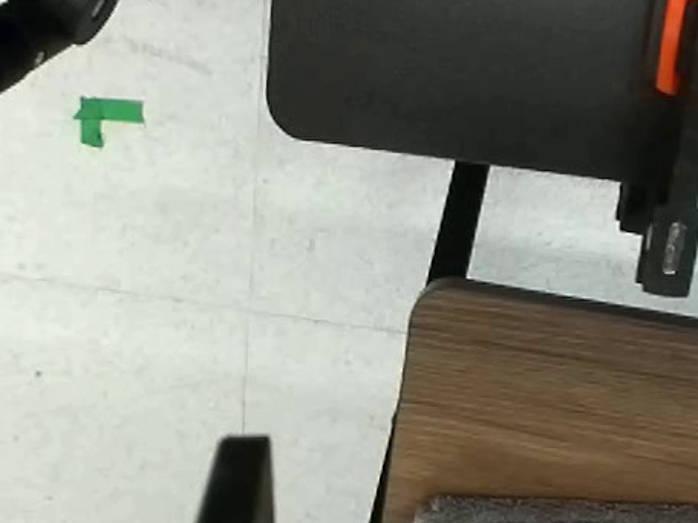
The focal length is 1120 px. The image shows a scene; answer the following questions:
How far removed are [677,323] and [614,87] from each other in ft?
0.33

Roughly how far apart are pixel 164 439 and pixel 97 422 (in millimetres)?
88

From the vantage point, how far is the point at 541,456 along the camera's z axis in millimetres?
475

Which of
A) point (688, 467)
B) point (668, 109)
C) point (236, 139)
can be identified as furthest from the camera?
point (236, 139)

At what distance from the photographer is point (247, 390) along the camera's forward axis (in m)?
1.32

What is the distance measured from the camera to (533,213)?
46.75 inches

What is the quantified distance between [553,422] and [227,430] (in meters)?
0.91

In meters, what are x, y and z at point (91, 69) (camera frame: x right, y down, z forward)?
(-0.275, -0.204, 1.239)

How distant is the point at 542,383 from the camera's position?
466 millimetres

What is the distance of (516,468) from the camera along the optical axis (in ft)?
1.57

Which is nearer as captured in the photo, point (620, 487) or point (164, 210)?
point (620, 487)

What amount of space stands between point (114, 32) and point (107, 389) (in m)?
0.42

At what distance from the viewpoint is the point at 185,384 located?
1335 millimetres

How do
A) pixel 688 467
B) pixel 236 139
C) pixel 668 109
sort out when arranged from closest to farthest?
pixel 668 109
pixel 688 467
pixel 236 139

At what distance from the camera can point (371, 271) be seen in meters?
1.23

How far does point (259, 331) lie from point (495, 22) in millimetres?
893

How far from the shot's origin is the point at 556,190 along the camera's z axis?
3.854 ft

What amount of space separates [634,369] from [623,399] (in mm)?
14

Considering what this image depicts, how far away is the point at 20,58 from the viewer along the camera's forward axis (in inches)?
15.35

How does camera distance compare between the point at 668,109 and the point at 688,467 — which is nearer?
the point at 668,109

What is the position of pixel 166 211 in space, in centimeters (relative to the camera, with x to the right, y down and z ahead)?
(-20.3, -5.4, 127.2)

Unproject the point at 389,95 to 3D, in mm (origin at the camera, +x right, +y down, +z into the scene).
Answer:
(16, -64, 444)

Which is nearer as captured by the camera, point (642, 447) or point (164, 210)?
point (642, 447)
